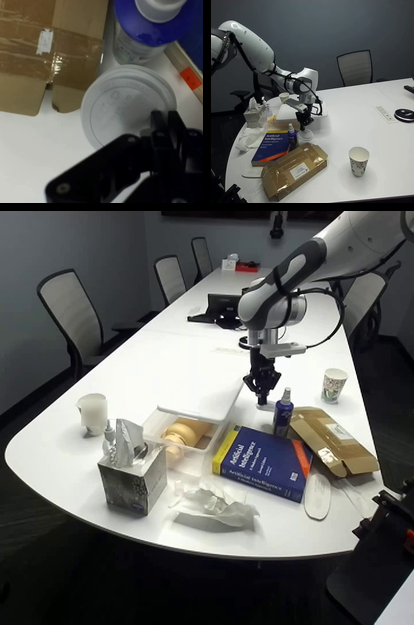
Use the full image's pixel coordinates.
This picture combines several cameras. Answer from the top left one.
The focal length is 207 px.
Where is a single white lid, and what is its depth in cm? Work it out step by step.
Position in the image: (119, 107)
Edges: (82, 127), (161, 78)
Apparent size = √((161 - 82)² + (127 - 78)²) = 93 px
True size ≈ 8.2 cm
Depth = focal length · true size / apparent size = 207 · 8.2 / 93 = 18.3 cm
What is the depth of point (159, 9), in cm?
12.1
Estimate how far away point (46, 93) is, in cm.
25.3
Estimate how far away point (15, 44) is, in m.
0.19
